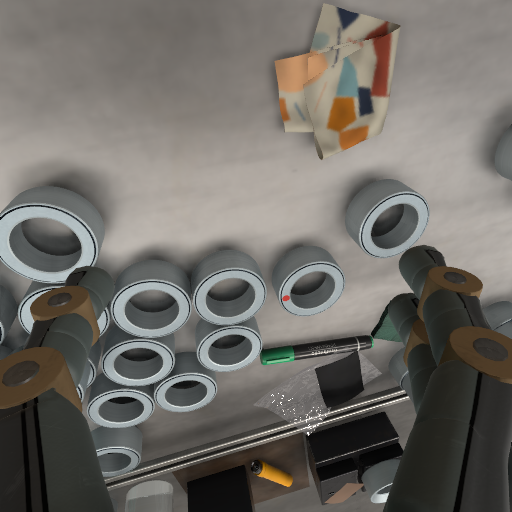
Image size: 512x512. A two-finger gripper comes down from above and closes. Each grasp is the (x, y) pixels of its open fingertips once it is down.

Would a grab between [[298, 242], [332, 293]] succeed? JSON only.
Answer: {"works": true}

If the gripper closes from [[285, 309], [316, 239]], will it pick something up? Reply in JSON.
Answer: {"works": true}

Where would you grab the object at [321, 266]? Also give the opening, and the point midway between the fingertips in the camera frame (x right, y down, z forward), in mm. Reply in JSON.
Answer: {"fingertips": [[268, 296], [343, 265]], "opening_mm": 82, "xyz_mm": [51, 25, 338]}

